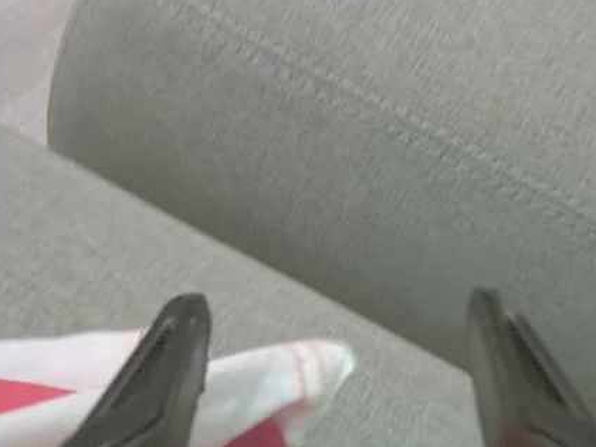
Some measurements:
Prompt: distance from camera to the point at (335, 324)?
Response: 7.8 inches.

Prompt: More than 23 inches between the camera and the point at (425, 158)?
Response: No.

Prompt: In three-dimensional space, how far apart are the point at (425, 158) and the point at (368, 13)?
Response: 2.7 inches.

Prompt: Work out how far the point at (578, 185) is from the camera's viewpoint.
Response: 11.1 inches.

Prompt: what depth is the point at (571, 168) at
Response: 11.1 inches.

